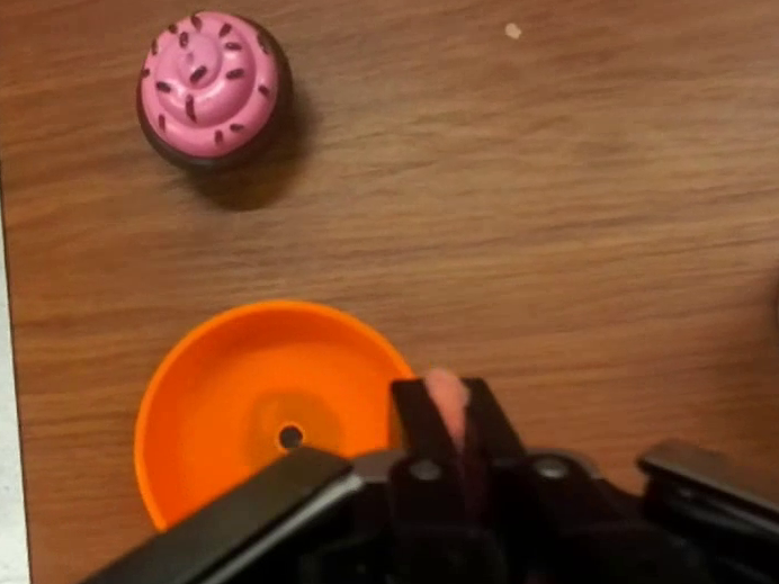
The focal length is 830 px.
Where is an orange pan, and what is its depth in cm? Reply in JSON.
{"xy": [279, 376], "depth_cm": 27.2}
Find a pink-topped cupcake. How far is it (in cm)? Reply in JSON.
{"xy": [212, 86], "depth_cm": 23.9}
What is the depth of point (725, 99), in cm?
25.6
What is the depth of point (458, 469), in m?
0.129
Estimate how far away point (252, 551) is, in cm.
10.6
